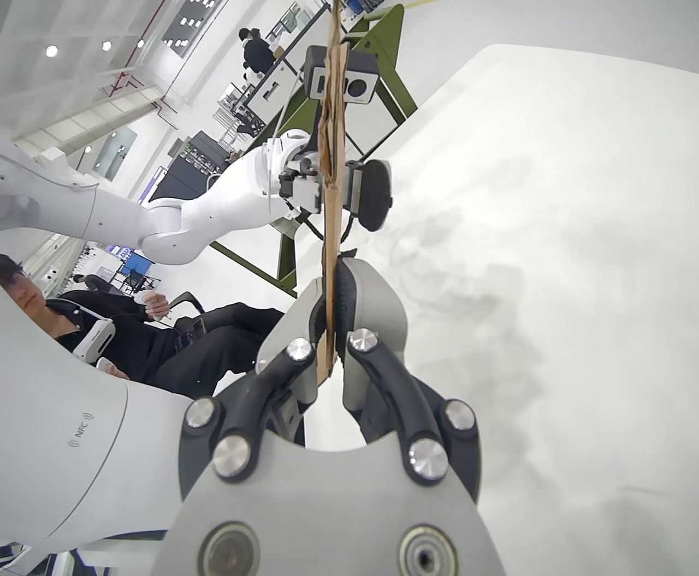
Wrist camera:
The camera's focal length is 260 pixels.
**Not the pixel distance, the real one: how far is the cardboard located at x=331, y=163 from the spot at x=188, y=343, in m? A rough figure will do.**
About 1.03m apart.

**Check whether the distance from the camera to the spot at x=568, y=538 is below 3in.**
no

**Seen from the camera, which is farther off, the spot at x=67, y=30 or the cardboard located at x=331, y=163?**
Farther: the spot at x=67, y=30

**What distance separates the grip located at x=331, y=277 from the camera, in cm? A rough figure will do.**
Its depth is about 11cm.

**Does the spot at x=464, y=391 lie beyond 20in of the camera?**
no

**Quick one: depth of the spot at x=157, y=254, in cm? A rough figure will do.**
Close to 48cm.

